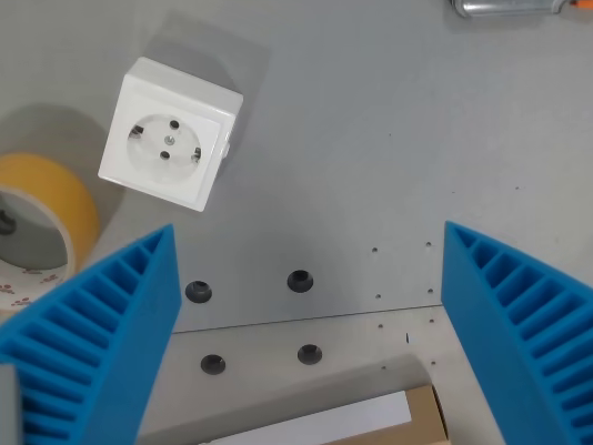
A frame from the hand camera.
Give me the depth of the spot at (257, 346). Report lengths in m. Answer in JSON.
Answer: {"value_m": 0.479}
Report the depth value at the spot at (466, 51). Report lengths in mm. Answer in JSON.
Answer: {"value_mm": 396}
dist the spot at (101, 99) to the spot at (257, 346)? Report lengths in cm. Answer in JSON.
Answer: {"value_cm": 19.8}
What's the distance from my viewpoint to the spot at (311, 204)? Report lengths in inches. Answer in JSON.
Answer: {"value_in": 17.1}
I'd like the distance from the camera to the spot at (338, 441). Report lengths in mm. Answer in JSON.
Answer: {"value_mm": 463}
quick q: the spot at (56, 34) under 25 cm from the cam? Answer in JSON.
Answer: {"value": false}
